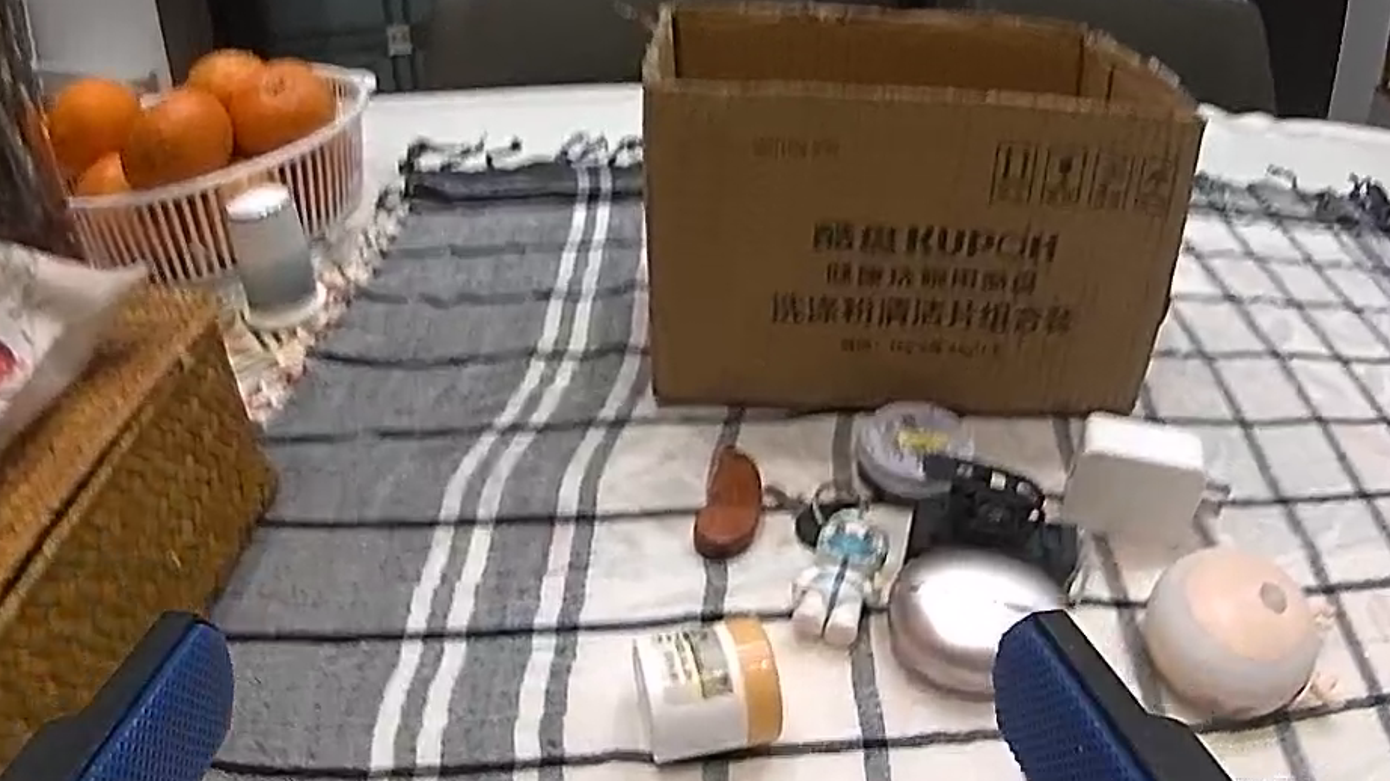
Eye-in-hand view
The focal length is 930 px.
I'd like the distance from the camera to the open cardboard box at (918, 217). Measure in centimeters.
34.6
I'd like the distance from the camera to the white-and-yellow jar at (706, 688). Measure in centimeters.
25.3
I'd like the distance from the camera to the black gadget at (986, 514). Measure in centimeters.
31.1
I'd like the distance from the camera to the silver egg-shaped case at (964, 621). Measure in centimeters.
27.6
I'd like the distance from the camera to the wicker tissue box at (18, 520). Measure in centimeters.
23.8
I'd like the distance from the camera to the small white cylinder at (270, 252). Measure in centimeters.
48.2
